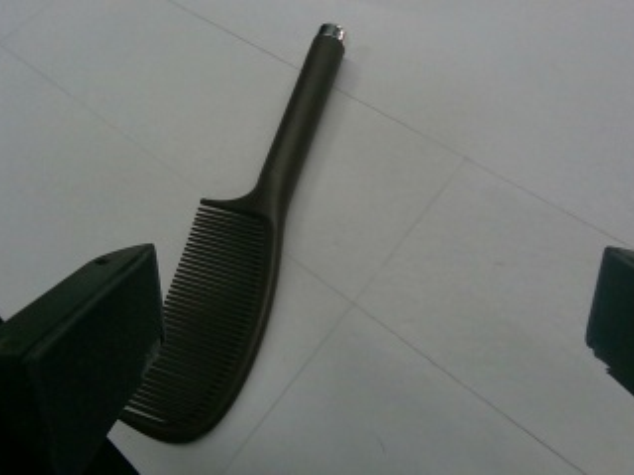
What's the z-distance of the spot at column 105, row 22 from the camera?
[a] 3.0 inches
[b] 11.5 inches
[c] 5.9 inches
b
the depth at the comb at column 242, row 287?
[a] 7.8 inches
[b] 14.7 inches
a
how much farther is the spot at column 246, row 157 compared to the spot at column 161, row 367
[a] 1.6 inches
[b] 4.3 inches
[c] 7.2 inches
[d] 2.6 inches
a
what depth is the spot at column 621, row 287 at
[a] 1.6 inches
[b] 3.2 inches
b
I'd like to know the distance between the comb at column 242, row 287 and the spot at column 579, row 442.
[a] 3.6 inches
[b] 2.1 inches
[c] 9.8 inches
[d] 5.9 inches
d
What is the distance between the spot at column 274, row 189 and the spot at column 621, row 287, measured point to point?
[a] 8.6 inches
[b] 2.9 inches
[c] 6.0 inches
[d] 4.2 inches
c
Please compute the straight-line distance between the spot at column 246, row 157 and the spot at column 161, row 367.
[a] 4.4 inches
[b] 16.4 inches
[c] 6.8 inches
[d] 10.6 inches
a
